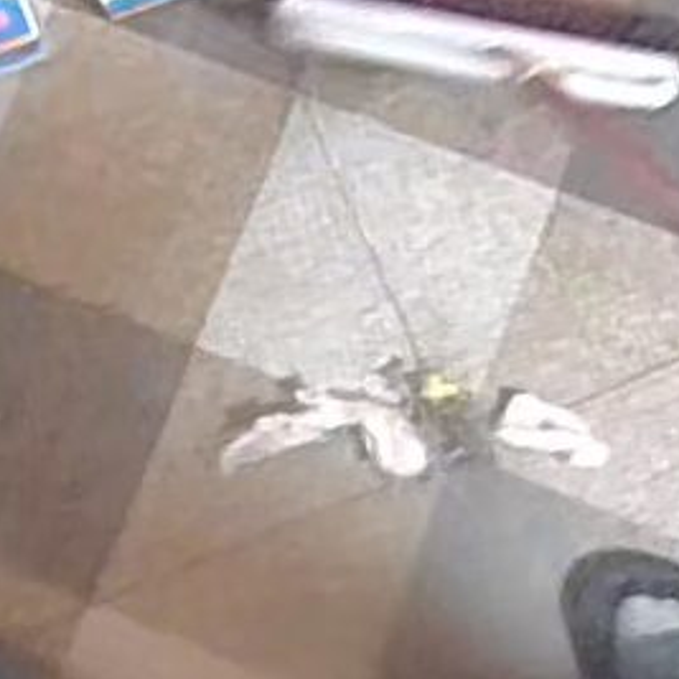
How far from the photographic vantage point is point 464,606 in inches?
47.43

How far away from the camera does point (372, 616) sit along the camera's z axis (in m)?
1.199

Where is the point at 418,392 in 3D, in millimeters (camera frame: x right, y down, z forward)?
(58, 40, 1214)

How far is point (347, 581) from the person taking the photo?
3.934 ft

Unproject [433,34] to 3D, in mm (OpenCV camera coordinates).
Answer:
(64, -208, 1087)

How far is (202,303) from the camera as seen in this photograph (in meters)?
1.230

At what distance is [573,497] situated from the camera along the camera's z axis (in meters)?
1.215

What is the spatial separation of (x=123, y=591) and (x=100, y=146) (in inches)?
13.49

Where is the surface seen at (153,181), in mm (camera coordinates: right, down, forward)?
(-144, -123, 1226)

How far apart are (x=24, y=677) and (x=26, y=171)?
38.7 centimetres

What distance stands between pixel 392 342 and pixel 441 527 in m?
0.143

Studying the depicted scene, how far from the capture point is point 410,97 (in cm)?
124.3

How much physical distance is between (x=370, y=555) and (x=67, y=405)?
0.849 feet

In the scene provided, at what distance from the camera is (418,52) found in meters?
1.079

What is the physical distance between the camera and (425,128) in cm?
124.4

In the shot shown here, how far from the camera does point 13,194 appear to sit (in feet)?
4.019

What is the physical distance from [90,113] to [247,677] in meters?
0.444

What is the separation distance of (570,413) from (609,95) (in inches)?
10.68
